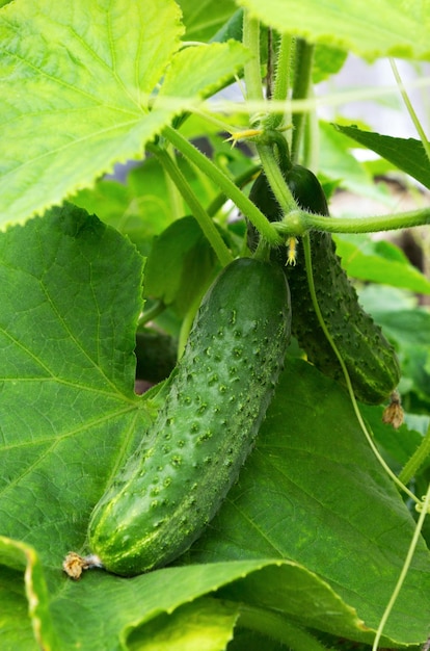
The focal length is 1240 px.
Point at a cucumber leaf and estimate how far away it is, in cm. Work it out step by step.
Position in the image: (180, 265)
Opposite edges: (170, 304), (191, 216)
Span in the image = sqrt((191 - 170)**2 + (304 - 216)**2) = 90 px
Actual span ~ 4.0 cm
Distance from the camera = focal length * actual span / span in the image = 1240 * 4.0 / 90 = 55.1 cm
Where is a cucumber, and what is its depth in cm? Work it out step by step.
Position in the image: (197, 423)
Opposite edges: (123, 573), (278, 267)
Span in the image = sqrt((278 - 123)**2 + (573 - 267)**2) = 343 px
Actual span ~ 11.2 cm
Distance from the camera = focal length * actual span / span in the image = 1240 * 11.2 / 343 = 40.5 cm
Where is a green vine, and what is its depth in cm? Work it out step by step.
Position in the image: (224, 185)
Opposite edges: (166, 127), (280, 242)
Span in the image = sqrt((280 - 166)**2 + (242 - 127)**2) = 162 px
Actual span ~ 5.3 cm
Distance from the camera = focal length * actual span / span in the image = 1240 * 5.3 / 162 = 40.6 cm
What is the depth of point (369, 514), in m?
0.443
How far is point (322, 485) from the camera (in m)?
0.443
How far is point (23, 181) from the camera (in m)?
0.365
